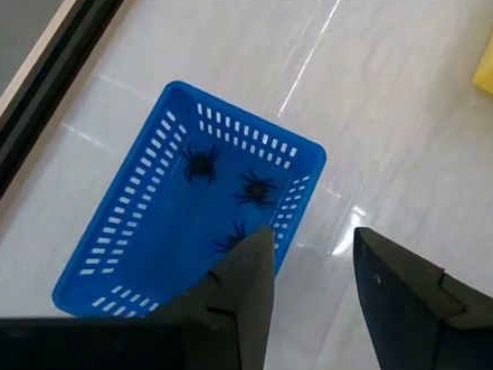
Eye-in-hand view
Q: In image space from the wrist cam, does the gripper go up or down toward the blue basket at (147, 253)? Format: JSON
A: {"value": "down"}
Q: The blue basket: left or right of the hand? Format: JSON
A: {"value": "left"}
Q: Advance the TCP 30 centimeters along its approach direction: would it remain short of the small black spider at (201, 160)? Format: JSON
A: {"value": false}
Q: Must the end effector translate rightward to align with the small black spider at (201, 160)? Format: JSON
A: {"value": false}
